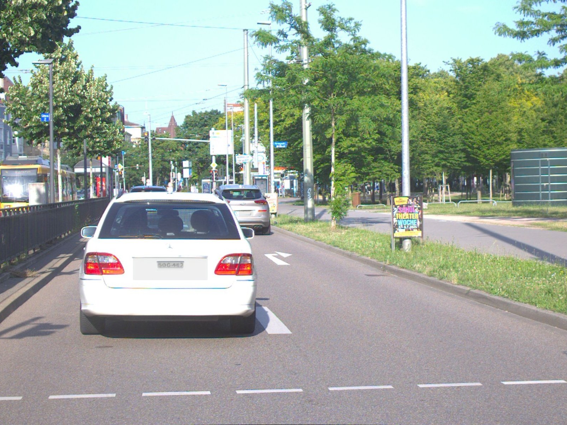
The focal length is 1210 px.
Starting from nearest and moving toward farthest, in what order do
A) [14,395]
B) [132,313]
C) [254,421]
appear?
[254,421] < [14,395] < [132,313]

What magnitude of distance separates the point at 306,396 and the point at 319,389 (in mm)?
342

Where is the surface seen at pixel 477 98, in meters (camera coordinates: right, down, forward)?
(12.41, -7.25, 77.78)

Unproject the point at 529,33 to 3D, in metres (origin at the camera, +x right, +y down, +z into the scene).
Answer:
(6.98, -5.05, 34.40)

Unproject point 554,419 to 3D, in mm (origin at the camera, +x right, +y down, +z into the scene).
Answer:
(1775, 1352, 7983)

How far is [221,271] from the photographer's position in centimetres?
1122

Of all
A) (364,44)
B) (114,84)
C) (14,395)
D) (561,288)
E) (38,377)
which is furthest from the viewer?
(114,84)

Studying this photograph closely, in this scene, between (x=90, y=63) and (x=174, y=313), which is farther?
(x=90, y=63)

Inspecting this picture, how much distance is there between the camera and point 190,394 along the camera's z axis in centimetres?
897

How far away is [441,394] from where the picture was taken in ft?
29.3

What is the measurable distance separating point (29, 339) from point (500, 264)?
1036cm

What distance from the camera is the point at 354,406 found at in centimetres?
851

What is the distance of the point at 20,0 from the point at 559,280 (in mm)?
9602

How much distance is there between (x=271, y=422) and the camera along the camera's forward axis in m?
7.95

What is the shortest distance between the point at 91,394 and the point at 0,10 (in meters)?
11.9

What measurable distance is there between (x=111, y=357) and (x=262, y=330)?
1.55m

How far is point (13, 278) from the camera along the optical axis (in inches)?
699

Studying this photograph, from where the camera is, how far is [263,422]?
8.00 m

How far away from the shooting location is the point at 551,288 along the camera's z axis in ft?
52.5

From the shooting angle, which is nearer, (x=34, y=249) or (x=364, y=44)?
(x=34, y=249)

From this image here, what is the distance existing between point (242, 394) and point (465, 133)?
67.6m

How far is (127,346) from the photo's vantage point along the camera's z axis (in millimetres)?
11605
